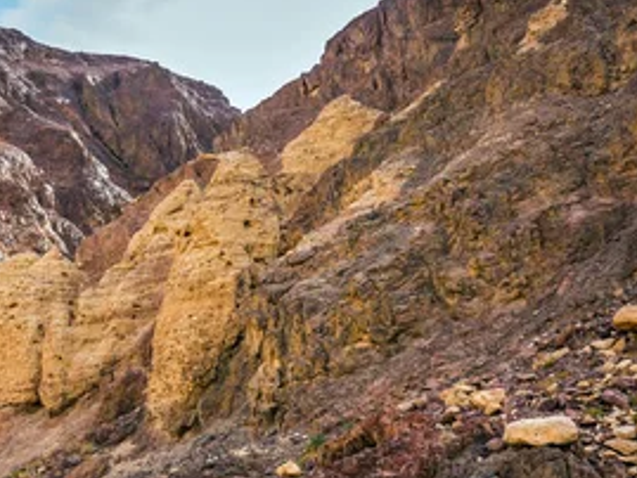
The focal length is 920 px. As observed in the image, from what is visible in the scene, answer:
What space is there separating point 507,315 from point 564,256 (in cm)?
253

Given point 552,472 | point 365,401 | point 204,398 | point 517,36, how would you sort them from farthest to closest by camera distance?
point 517,36 > point 204,398 > point 365,401 > point 552,472

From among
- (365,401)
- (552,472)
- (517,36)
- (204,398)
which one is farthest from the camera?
(517,36)

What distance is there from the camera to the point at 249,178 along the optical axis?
40905 mm

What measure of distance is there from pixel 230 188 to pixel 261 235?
9.49 ft

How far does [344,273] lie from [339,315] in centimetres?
205

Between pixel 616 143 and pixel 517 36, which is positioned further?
pixel 517 36

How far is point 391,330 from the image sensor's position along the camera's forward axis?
92.9 ft

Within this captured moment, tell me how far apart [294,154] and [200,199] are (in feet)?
19.7

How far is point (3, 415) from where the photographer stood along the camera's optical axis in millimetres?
44324

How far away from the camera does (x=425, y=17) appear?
56.0m

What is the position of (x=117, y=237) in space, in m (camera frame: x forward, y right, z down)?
(53.73, -11.98, -0.10)

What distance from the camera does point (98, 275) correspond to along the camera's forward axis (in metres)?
51.1

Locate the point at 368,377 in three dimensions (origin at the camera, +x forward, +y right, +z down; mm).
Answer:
(27188, 1434, 4096)

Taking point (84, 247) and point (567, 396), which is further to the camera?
point (84, 247)

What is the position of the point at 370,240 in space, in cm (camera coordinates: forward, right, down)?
(3156, 170, 7)

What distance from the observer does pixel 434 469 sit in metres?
18.8

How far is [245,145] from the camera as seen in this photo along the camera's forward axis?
60692mm

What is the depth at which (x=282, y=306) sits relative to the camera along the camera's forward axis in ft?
102

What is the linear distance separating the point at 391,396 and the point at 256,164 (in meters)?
19.1

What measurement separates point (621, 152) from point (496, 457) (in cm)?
1462

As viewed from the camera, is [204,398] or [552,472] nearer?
[552,472]

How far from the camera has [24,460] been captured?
39679 millimetres
